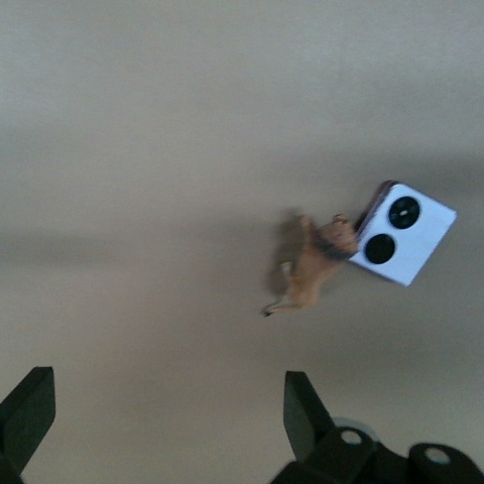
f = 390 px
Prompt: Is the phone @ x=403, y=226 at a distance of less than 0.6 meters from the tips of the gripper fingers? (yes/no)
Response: yes

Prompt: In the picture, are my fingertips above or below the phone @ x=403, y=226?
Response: below

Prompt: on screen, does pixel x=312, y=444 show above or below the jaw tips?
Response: below

